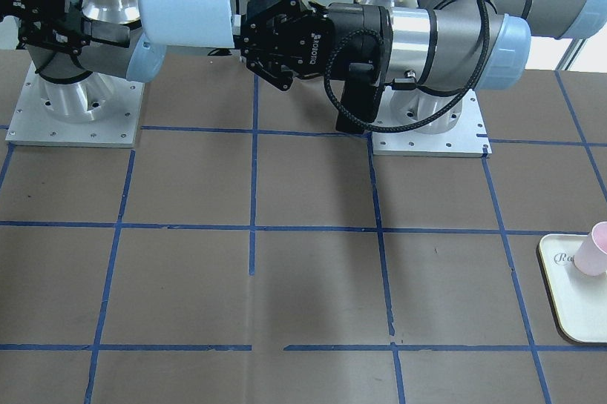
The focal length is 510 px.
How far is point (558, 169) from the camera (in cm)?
107.9
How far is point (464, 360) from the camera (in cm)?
85.8
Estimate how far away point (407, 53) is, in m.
0.523
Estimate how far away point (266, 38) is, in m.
0.527
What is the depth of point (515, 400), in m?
0.828
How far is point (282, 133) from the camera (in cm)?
109.1
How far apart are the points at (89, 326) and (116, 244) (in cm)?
16.4
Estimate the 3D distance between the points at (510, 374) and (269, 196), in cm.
53.6
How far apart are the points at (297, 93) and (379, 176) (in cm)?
28.1
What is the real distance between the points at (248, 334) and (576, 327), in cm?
57.0
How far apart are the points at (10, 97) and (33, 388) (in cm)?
66.4
